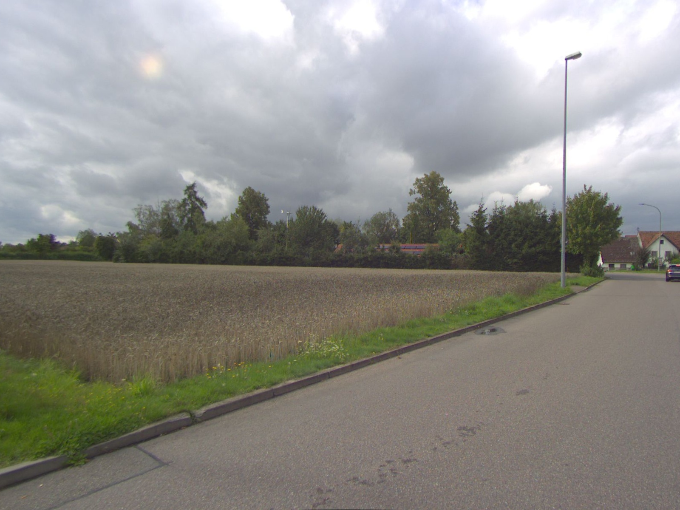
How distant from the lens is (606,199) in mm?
44182

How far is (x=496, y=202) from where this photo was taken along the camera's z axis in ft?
172

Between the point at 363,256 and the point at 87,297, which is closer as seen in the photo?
the point at 87,297

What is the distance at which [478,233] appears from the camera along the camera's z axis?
52290 mm

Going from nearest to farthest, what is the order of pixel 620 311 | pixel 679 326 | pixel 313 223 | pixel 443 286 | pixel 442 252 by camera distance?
pixel 679 326 < pixel 620 311 < pixel 443 286 < pixel 442 252 < pixel 313 223

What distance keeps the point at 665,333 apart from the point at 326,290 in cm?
819

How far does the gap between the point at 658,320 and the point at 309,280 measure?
10.8m

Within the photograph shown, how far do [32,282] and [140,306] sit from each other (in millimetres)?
6880

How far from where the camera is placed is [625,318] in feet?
37.0

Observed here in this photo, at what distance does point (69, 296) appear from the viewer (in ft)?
34.1

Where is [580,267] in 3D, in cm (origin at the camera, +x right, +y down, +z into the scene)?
(2564, 126, 4389)

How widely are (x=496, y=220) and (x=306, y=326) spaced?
1920 inches

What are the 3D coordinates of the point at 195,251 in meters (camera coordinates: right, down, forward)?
(-25.63, -0.59, 74.83)

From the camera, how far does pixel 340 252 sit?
6173 cm

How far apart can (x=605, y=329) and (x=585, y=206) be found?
3851 cm

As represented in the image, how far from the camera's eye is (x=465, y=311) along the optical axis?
36.9ft

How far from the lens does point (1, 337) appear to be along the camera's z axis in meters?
6.94

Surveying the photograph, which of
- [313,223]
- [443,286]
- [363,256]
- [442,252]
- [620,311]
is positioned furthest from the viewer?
[313,223]

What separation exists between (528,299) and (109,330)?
44.3 ft

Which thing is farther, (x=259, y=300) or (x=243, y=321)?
(x=259, y=300)

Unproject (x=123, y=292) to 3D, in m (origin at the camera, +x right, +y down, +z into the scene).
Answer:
(-5.59, 0.93, 10.93)

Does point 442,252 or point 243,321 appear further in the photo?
point 442,252

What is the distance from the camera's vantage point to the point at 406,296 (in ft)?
36.5
